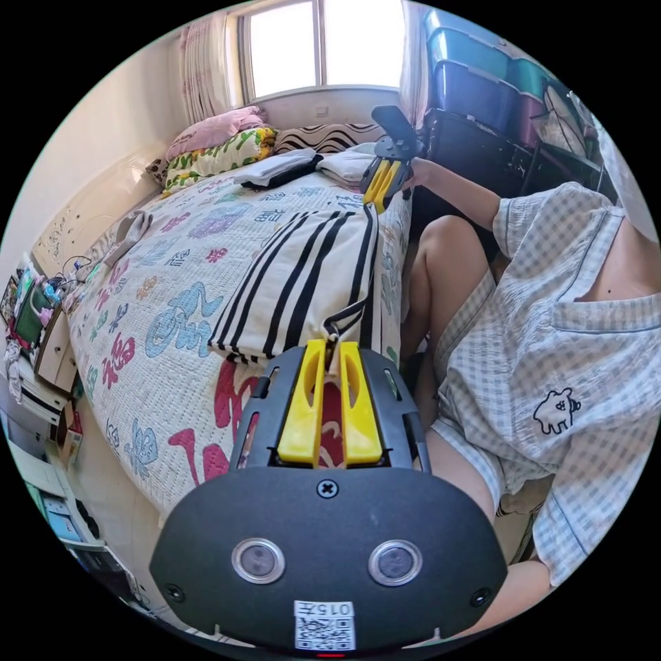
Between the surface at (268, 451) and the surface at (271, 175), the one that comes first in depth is the surface at (268, 451).
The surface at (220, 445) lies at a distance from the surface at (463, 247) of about 56.7 cm.
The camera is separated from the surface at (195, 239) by 39.5 cm.
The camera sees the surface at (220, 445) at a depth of 16.2 cm.
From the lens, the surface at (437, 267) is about 40.8 cm away.
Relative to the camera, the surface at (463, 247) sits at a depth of 36.5 cm.
